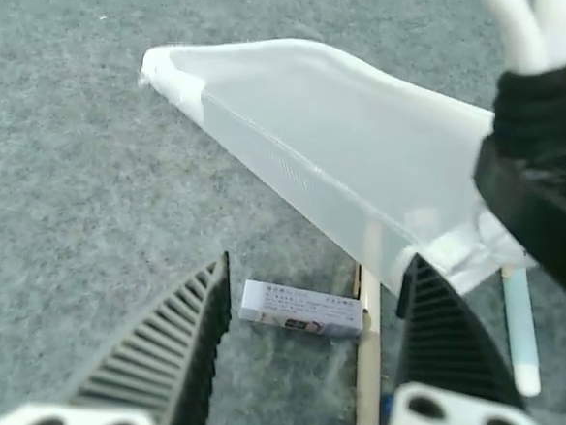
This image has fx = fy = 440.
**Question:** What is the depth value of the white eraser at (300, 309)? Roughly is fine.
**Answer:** 8 inches

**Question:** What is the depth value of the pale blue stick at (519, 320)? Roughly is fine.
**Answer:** 9 inches

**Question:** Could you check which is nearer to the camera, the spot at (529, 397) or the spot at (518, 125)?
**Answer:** the spot at (518, 125)

